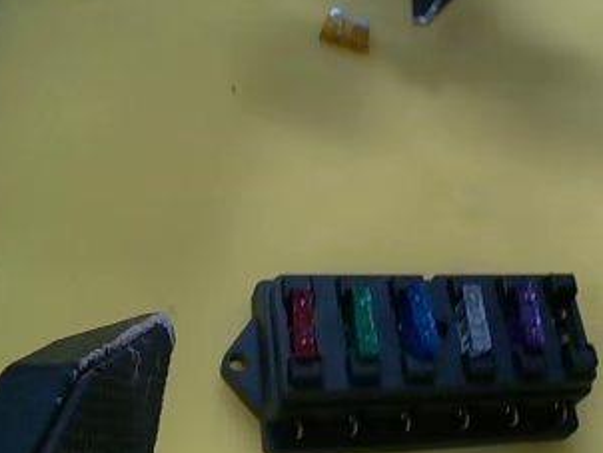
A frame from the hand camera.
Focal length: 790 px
Q1. how far away is the spot at column 348, row 16 from the camera in this shot
A1. 0.296 meters

Q2. Camera-to-spot at column 508, row 196 range?
A2. 0.272 meters

Q3. closer to camera: the spot at column 48, row 442 or the spot at column 410, row 370?
A3. the spot at column 48, row 442

Q4. Identify whichever of the spot at column 210, row 96 and the spot at column 384, row 282 lies farther from the camera.
A4. the spot at column 210, row 96

Q5. Camera distance of the spot at column 116, row 24?
A5. 0.285 meters

Q6. Any idea how far the spot at column 116, row 24 is from the spot at column 348, row 16?
A6. 0.084 meters

Q7. What's the straight distance from the spot at column 410, row 370 over to the spot at column 508, row 196?
A7. 0.101 meters

